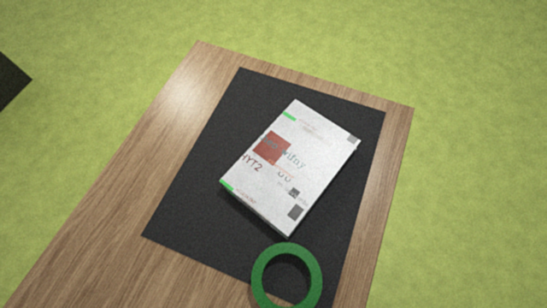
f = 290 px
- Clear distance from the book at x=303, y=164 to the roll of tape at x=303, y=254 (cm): 0.8
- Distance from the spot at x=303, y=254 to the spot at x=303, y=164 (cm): 15.0
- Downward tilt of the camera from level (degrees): 64
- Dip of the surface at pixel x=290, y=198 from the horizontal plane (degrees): 0
